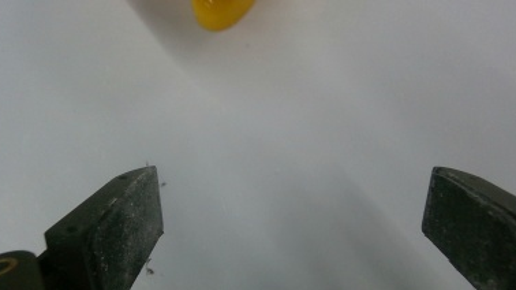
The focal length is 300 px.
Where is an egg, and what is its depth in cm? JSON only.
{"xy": [221, 18], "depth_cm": 15.7}
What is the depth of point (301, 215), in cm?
13.6
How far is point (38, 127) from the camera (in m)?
0.164
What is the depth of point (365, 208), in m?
0.133
